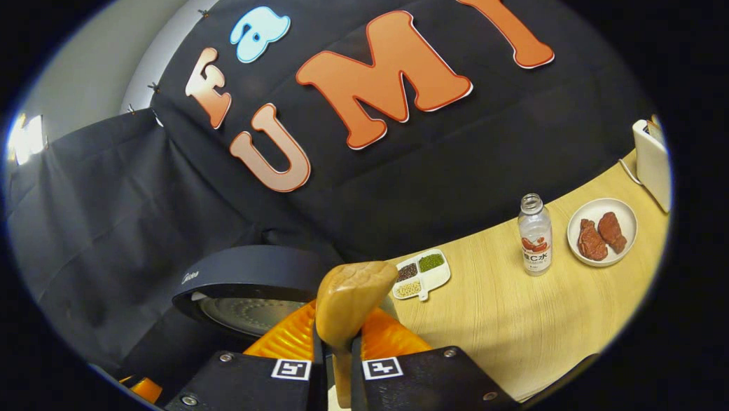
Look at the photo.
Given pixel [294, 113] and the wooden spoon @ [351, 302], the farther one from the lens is pixel [294, 113].
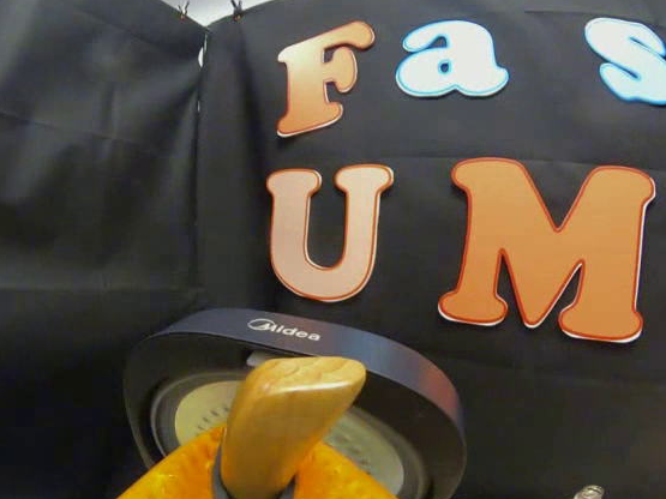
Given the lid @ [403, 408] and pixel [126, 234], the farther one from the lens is pixel [126, 234].
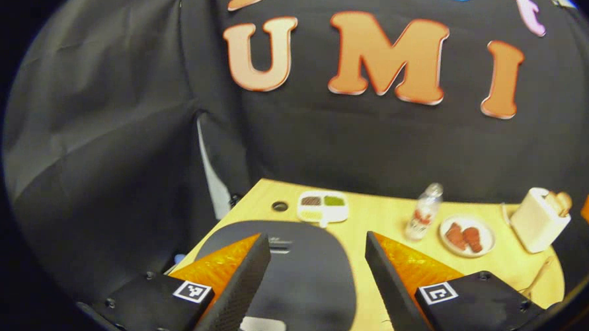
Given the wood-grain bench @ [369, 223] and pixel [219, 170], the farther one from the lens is pixel [219, 170].
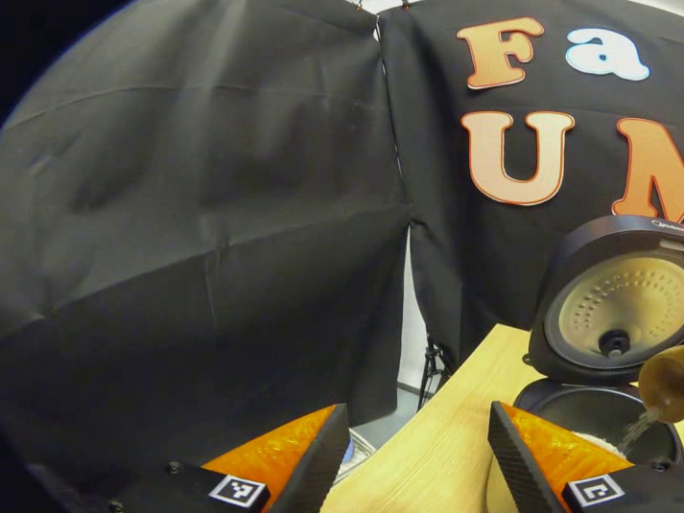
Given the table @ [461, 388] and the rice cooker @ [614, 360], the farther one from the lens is the table.
